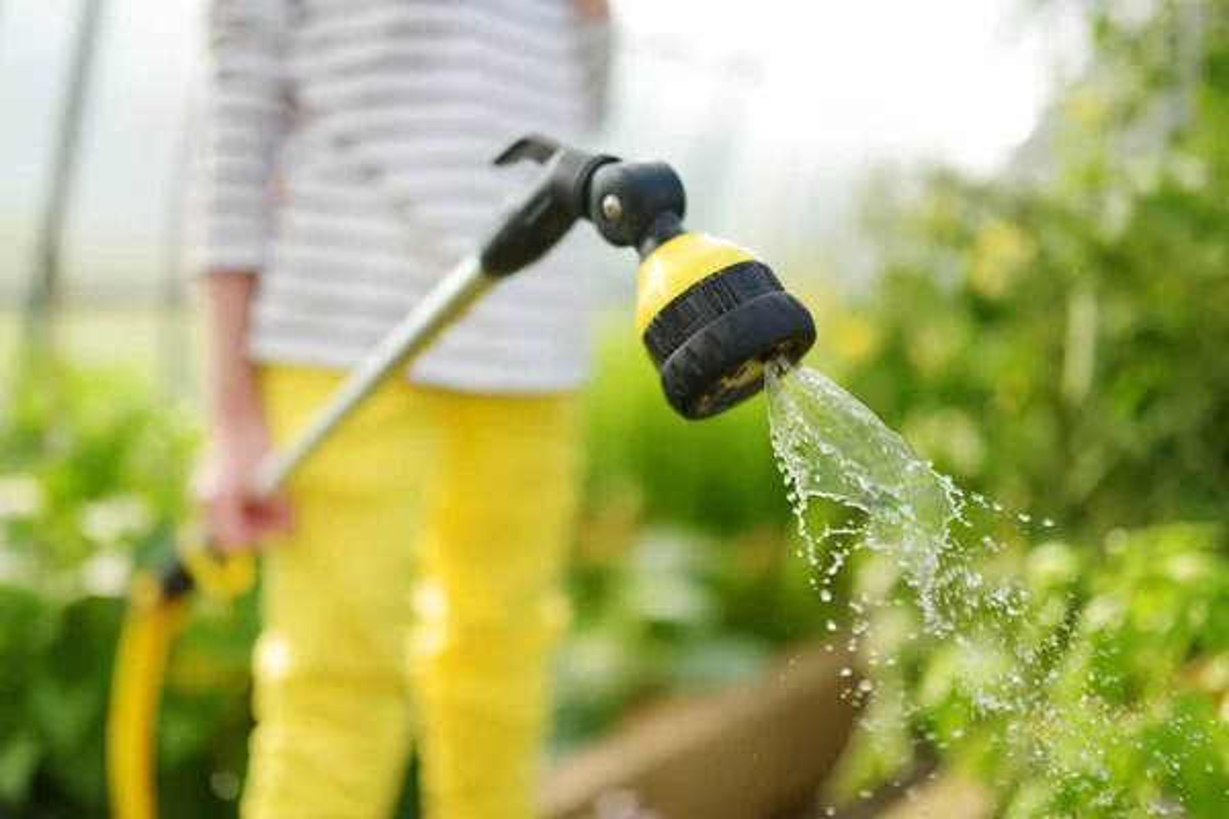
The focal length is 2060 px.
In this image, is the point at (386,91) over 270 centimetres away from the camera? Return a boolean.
False
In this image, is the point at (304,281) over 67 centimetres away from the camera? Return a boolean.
True
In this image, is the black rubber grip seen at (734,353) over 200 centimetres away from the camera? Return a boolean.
False
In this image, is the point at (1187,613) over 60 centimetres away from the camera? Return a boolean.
True
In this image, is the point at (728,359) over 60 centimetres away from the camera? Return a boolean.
True
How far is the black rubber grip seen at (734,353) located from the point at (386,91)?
~45.6 centimetres.
